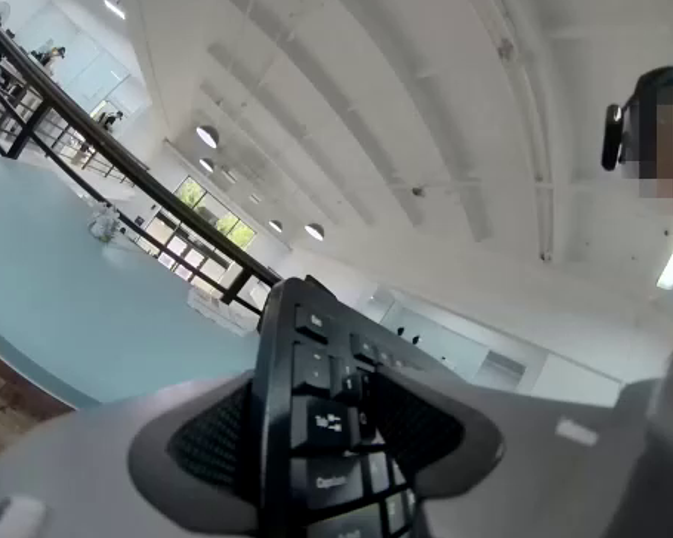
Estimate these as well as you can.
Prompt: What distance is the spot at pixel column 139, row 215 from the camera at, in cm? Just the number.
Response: 490.7

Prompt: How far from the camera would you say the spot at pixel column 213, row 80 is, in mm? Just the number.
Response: 3137

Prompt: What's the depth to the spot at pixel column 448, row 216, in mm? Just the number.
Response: 3549

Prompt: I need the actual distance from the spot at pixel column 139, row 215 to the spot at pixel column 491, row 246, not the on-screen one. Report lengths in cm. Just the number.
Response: 841.2

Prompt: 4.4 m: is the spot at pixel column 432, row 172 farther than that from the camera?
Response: no

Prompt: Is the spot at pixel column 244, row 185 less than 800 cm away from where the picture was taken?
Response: yes

